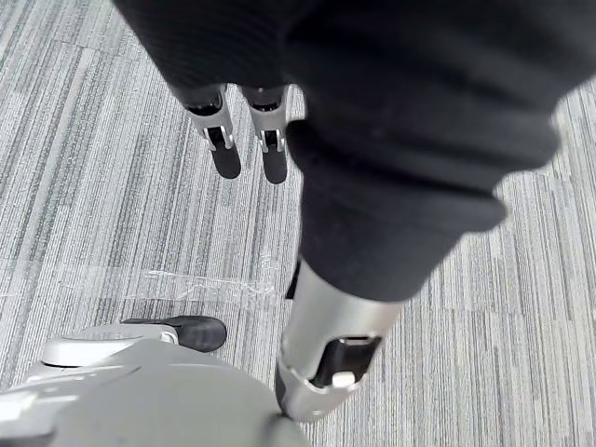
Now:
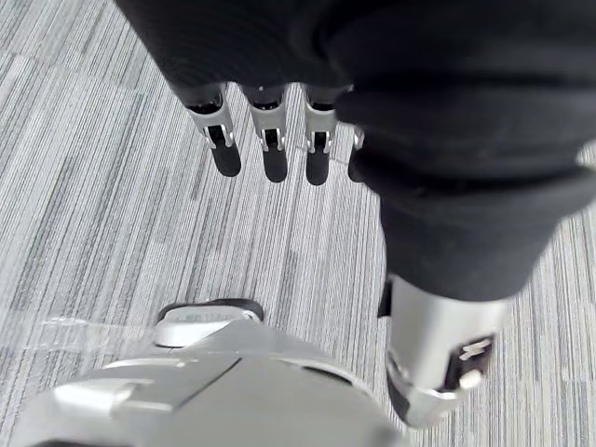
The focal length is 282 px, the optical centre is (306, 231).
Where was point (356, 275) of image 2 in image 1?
hidden
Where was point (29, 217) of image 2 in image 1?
[114, 188]
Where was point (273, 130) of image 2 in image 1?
on the gripper
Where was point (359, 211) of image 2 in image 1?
hidden
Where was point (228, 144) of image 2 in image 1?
on the gripper
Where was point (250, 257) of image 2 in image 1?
hidden
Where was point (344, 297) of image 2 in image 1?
hidden
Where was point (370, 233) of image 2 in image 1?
hidden
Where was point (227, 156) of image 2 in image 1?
on the gripper
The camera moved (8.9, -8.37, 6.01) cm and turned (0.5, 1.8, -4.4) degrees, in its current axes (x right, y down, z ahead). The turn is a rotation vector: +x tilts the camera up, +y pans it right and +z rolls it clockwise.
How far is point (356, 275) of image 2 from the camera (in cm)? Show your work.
Same point in image 1: hidden, so can't triangulate
Depth by eye ~ 68.6 cm
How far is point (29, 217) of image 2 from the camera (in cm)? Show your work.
Same point in image 1: (114, 188)
Lens distortion: small
With the camera's turn undone = (114, 188) rotated by (-0.5, -1.8, 4.4) degrees = (105, 174)
Disparity in x = 105 - 29 = 76 px
Pixels from centre = 105 - 306 = -201 px
Depth = (focal length * move right - pixels from centre * move ahead) / disparity = (282 * 8.9 - (-201) * 6.01) / 76 = (2509.8 - (-1208.01)) / 76 = 3717.81 / 76 = 48.9 cm
